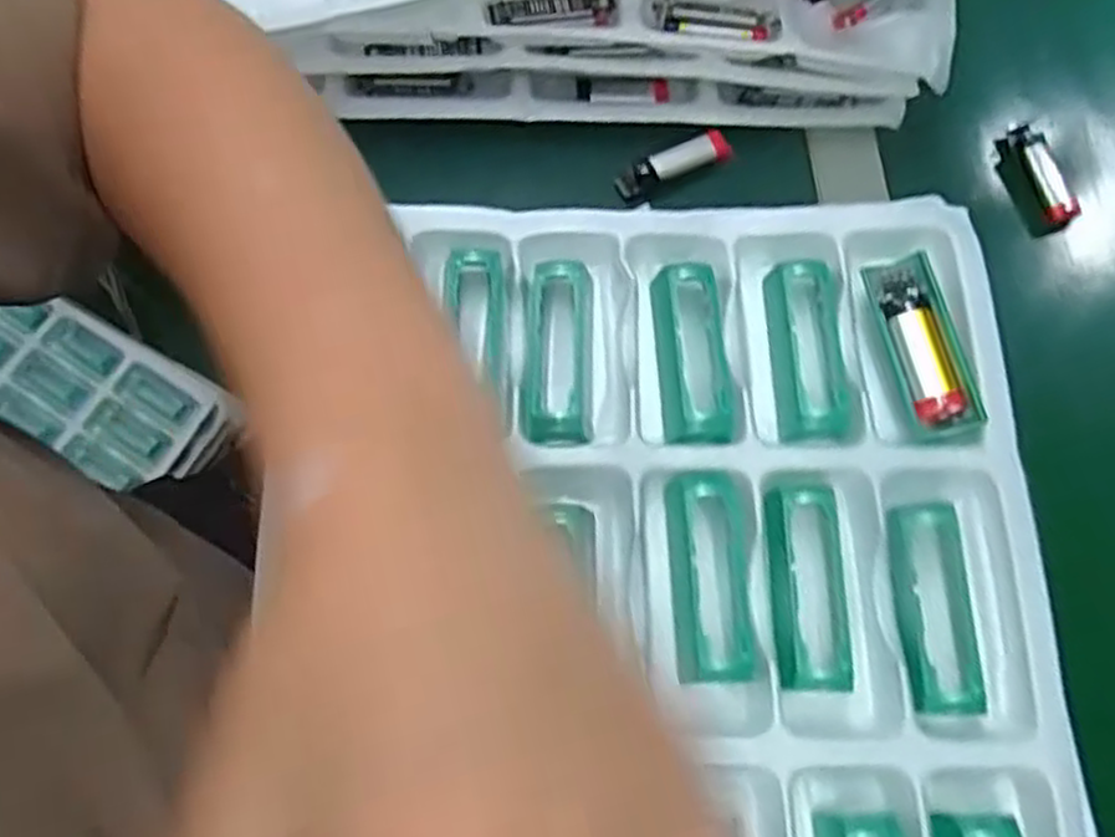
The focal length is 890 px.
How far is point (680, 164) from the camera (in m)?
0.514
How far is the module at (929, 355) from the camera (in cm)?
38.0
